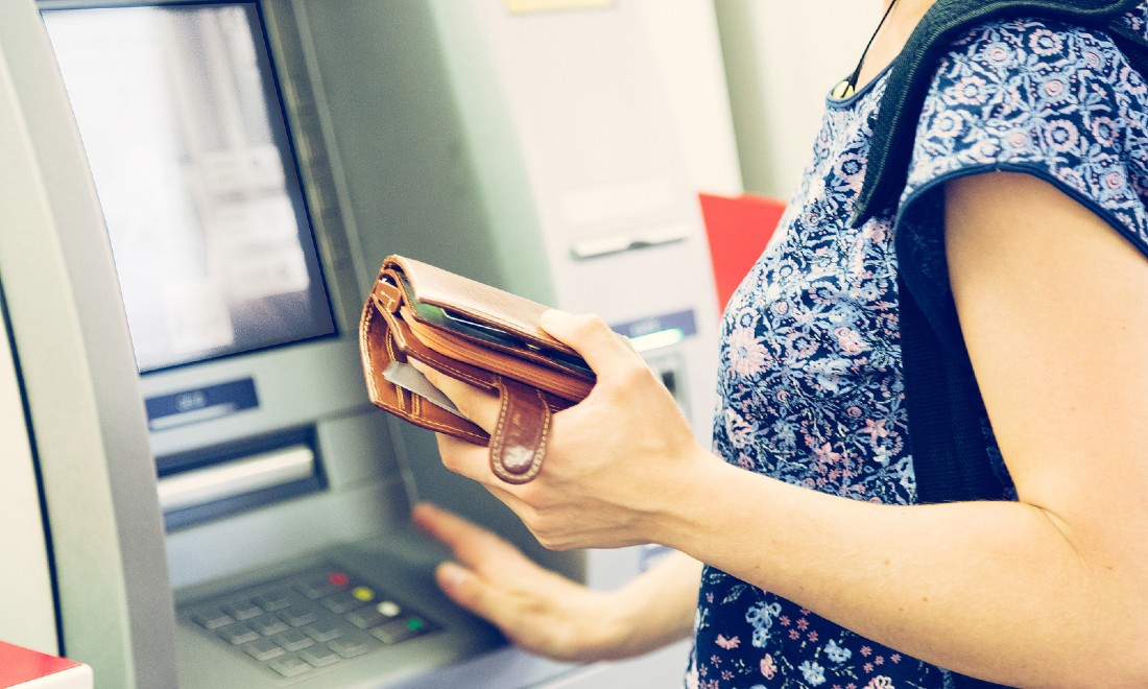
Not the pixel distance, the real one: how far is the atm keypad at (x=308, y=620) from the spot at pixel (x=484, y=395)? In m, please. -> Around 0.421 metres
Is the atm keypad at (x=308, y=620) nearer than 0.6 metres to the camera or not? (yes/no) -> No
What's the distance from my viewpoint to the brown leather wallet at (x=472, y=357)? In m, please. -> Around 0.803 metres
In terms of distance from the camera, by what margin does the spot at pixel (x=623, y=246) exceed the spot at pixel (x=484, y=395)? In m, please. -> Around 0.402 metres
